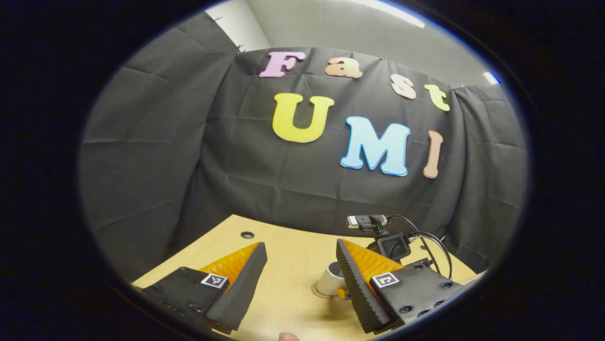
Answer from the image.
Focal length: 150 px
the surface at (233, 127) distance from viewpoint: 87.2 cm
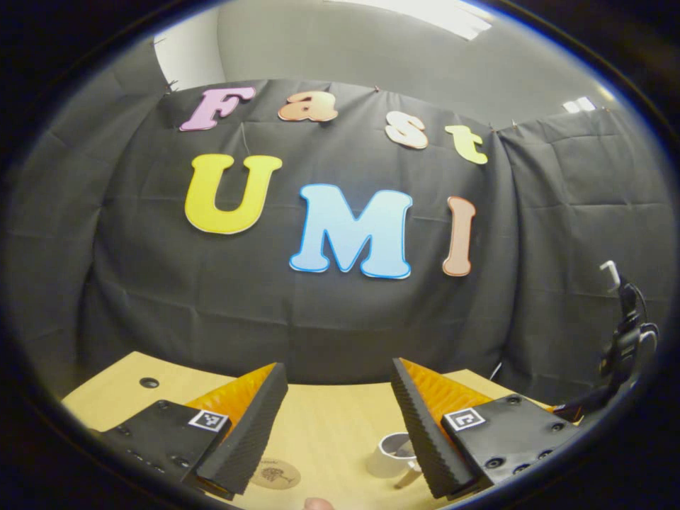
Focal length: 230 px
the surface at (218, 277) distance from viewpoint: 66.9 cm
